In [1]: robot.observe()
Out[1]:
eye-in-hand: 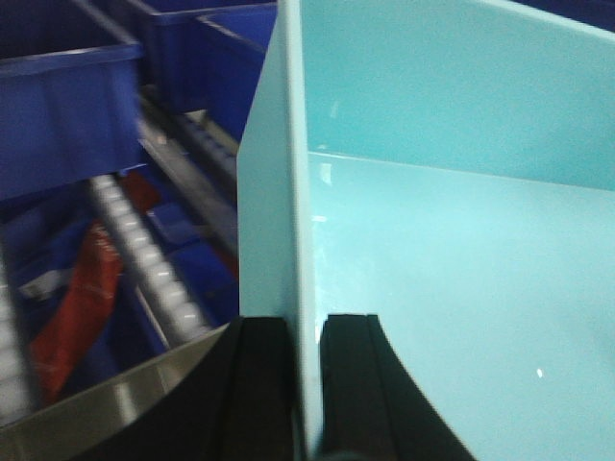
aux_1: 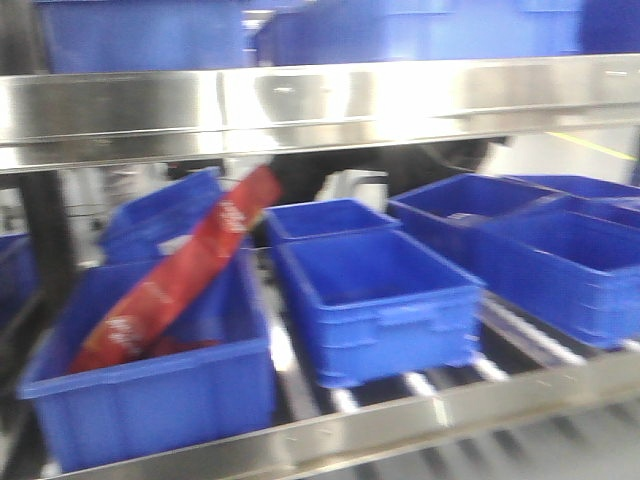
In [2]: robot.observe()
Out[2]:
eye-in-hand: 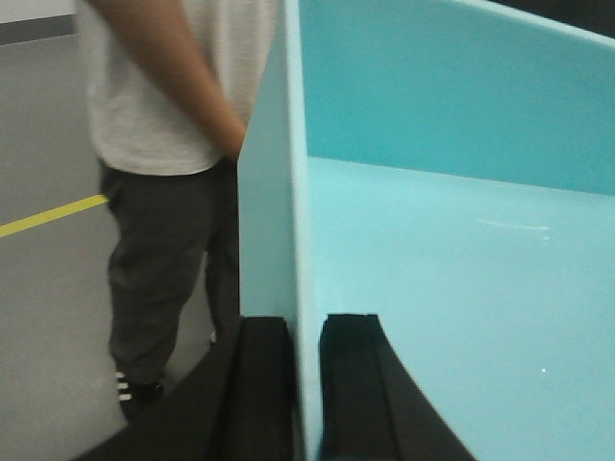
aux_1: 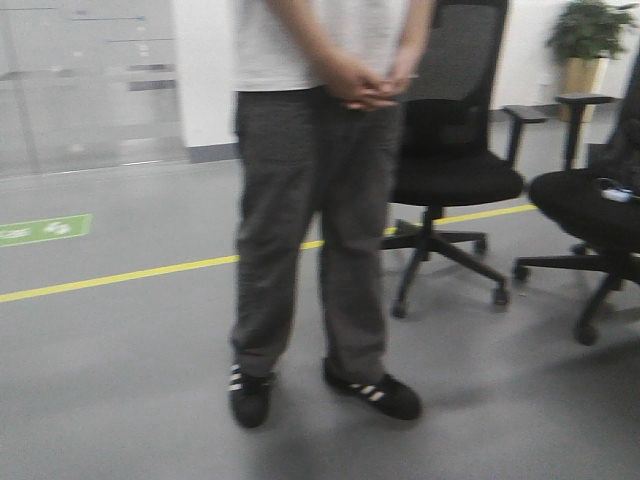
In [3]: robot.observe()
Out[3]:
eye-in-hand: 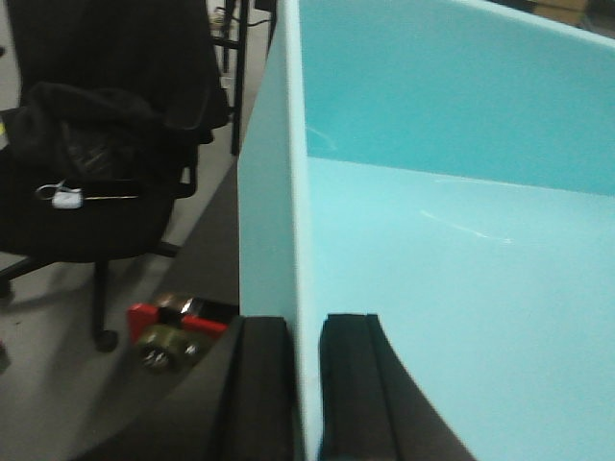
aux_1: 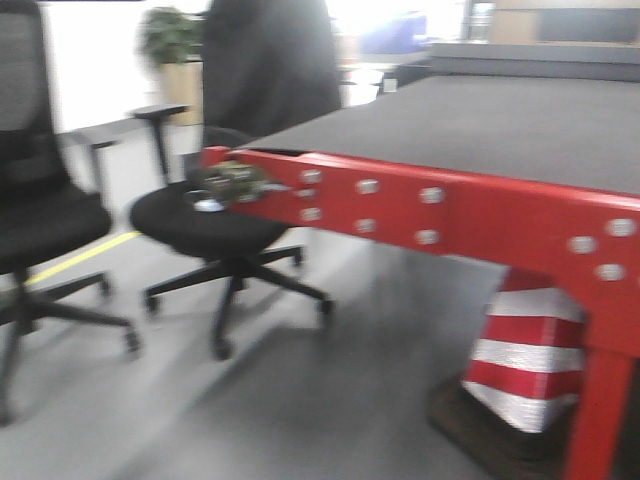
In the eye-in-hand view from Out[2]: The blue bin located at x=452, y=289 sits 245 mm from the camera.
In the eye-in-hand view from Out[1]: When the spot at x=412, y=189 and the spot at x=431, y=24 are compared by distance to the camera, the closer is the spot at x=431, y=24.
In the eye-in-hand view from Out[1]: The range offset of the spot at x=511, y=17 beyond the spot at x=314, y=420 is 122 mm.
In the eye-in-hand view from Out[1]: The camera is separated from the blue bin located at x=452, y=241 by 249 mm.
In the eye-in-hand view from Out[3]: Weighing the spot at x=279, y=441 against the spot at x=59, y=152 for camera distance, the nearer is the spot at x=279, y=441.
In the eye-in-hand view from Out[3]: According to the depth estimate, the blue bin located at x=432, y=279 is 251 mm from the camera.
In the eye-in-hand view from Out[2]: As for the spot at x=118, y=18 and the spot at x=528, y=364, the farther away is the spot at x=118, y=18.
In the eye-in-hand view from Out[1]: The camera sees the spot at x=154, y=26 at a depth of 722 mm.
